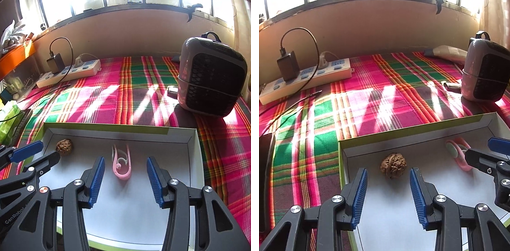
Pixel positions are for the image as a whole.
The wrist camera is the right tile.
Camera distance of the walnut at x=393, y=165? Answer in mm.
141 millimetres.
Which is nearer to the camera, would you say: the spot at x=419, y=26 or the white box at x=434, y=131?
The white box at x=434, y=131.
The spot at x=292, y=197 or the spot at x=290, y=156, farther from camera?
The spot at x=290, y=156.
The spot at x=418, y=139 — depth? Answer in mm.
179 millimetres.
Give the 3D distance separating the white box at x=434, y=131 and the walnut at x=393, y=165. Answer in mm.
73 millimetres.
